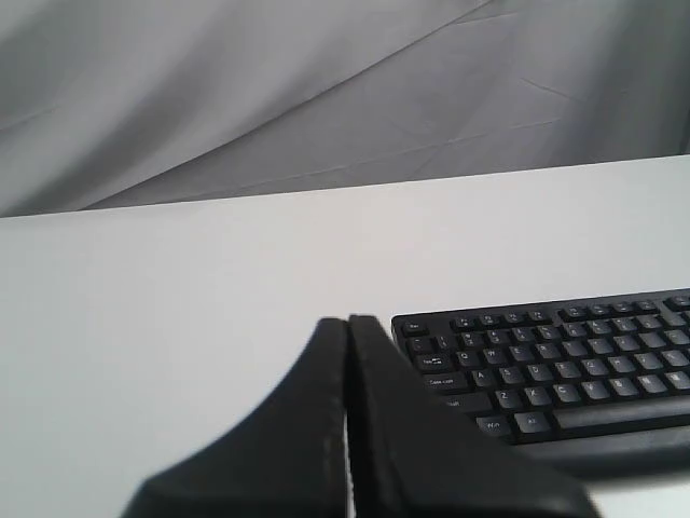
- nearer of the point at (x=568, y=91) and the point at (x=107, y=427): The point at (x=107, y=427).
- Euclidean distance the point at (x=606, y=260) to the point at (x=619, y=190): 153 mm.
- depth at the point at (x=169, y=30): 815 mm.
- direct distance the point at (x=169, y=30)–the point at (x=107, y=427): 644 mm.
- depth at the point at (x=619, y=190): 613 mm.
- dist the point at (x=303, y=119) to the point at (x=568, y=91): 508 mm.
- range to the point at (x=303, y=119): 958 mm.
